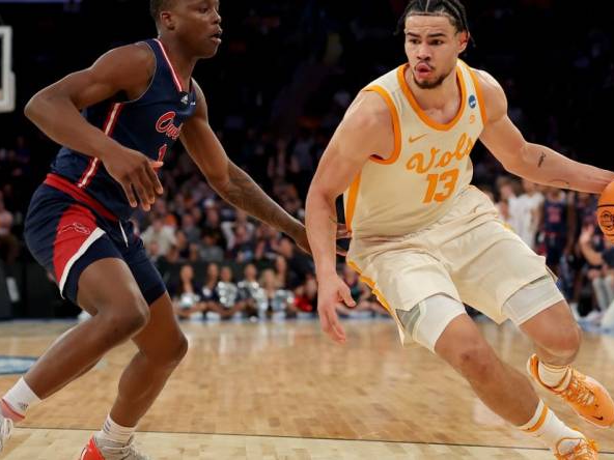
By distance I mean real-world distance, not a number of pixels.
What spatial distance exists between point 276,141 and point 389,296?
16467 mm

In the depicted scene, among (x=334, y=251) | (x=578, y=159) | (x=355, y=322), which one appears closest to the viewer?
(x=334, y=251)

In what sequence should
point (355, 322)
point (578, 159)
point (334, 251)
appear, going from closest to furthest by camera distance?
point (334, 251), point (355, 322), point (578, 159)

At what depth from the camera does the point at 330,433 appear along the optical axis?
5.22 metres

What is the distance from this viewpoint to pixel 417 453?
468cm

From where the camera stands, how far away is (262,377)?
775cm

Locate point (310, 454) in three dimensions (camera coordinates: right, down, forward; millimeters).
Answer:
(17, 1023, 4639)

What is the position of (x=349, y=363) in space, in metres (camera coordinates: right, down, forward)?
(0.36, 1.16, 8.83)

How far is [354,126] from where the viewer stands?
402 cm

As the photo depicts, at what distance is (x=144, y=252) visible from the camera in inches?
175

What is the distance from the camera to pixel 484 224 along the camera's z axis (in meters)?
4.39

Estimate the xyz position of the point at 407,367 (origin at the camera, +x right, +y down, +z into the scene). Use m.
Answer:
(0.83, 1.14, 8.45)

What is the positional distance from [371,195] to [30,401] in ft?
5.19

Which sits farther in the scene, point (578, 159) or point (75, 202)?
point (578, 159)

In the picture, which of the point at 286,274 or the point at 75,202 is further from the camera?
the point at 286,274

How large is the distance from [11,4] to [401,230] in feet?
63.0

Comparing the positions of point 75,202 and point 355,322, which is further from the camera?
point 355,322

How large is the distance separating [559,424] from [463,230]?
91cm

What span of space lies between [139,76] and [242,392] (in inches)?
131

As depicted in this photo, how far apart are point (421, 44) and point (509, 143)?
0.75 metres

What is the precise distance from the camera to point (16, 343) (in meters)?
10.8

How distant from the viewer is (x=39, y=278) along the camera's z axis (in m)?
15.2

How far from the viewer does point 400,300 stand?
4022mm
